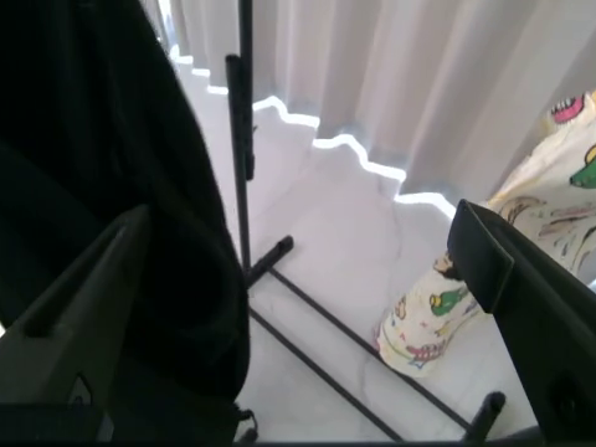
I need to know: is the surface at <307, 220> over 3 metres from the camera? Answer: no
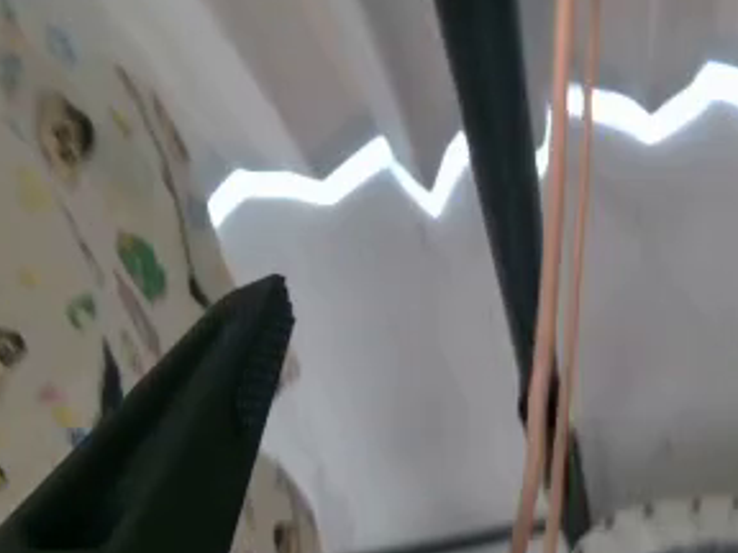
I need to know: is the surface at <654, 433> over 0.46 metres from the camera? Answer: yes
